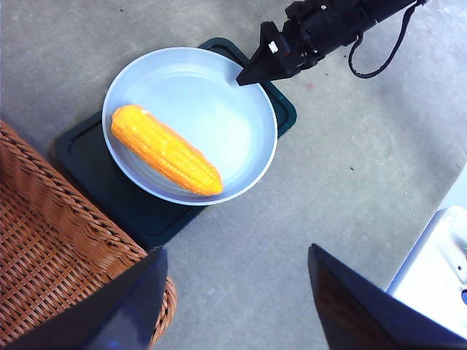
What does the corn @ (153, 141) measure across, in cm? Approximately 4.6cm
